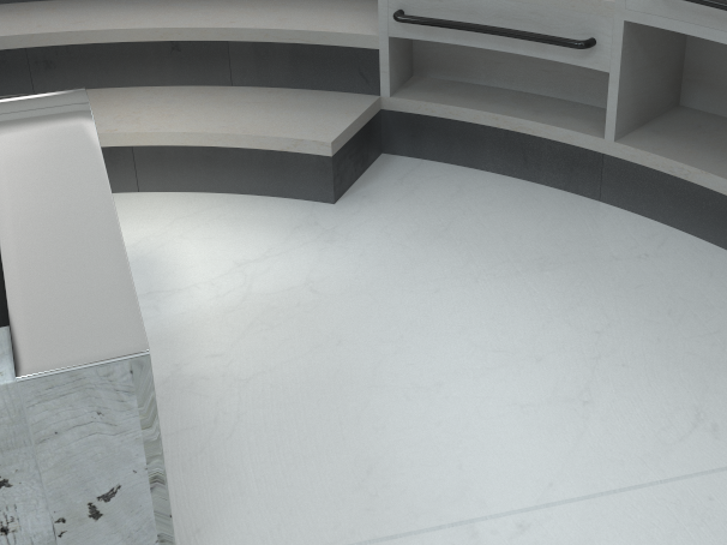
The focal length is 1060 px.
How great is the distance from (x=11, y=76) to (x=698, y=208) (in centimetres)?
191

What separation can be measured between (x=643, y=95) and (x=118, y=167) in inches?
54.2

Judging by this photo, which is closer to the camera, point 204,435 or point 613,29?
point 204,435

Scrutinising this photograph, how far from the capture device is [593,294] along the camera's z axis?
7.63 feet

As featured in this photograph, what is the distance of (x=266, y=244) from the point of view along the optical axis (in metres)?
2.58

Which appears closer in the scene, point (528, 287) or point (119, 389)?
point (119, 389)

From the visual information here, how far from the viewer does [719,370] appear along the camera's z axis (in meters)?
2.06

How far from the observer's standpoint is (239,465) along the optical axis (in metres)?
1.87

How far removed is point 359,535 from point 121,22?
1878 mm

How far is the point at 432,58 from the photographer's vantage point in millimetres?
3032

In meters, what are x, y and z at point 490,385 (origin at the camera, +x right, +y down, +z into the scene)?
(0.24, 0.22, 2.05)

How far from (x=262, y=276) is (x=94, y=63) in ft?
3.29

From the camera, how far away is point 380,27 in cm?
284

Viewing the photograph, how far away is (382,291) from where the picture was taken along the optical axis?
237 centimetres

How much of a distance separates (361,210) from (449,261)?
344 mm

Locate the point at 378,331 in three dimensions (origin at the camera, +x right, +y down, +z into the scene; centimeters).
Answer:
(3, 12, 223)

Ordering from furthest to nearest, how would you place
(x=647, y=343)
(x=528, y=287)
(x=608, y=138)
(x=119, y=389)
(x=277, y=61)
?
(x=277, y=61) > (x=608, y=138) > (x=528, y=287) > (x=647, y=343) > (x=119, y=389)

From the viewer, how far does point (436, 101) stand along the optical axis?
2.90 meters

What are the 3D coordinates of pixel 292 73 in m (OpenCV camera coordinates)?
(-0.20, -0.56, 3.00)

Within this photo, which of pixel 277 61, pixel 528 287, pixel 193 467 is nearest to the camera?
pixel 193 467

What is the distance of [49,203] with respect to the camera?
1413mm

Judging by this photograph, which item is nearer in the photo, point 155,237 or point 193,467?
point 193,467

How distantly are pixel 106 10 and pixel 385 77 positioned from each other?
90cm
